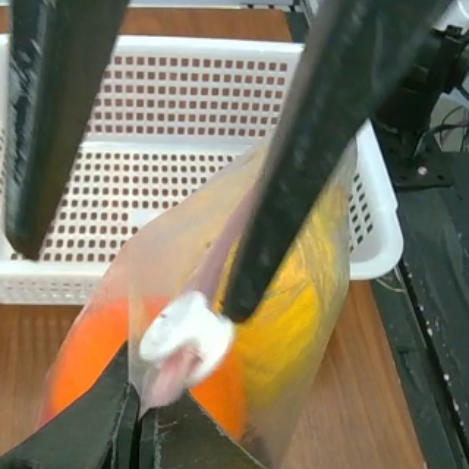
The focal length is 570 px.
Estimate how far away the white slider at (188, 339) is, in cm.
10.5
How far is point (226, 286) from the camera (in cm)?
10.5
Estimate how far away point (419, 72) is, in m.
0.541
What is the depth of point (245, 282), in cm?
10.0
